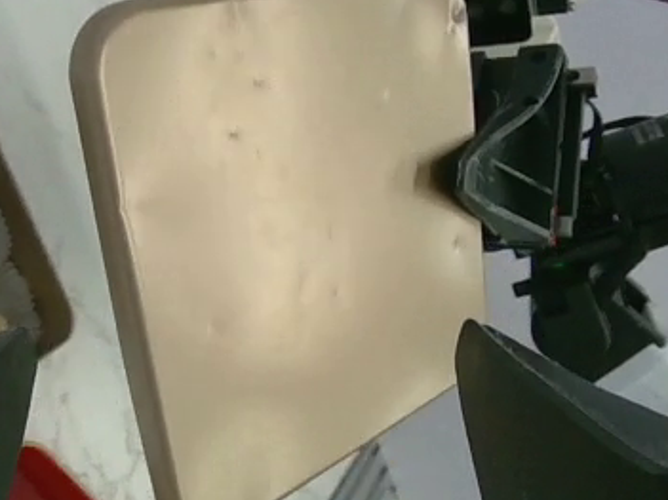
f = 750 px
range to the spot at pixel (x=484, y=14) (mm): 416
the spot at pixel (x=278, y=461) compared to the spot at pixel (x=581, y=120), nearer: spot at pixel (x=278, y=461)
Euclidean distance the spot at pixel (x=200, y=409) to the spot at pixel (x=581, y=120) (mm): 255
